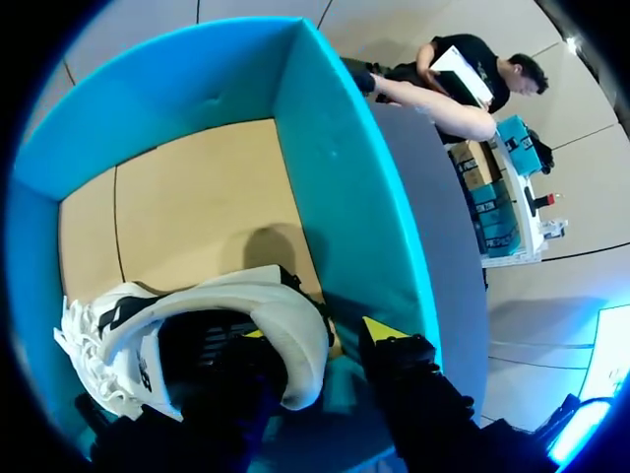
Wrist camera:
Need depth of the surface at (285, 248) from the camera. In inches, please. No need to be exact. That's 8 inches.
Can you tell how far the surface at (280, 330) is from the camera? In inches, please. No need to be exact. It's about 3 inches away.
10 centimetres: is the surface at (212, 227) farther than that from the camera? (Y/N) Y
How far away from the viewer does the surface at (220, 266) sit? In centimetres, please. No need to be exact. Somewhere near 18 centimetres.
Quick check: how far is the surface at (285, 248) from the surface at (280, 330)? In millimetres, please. Looks like 127 millimetres.
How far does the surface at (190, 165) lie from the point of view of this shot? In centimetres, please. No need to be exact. Somewhere near 17 centimetres.
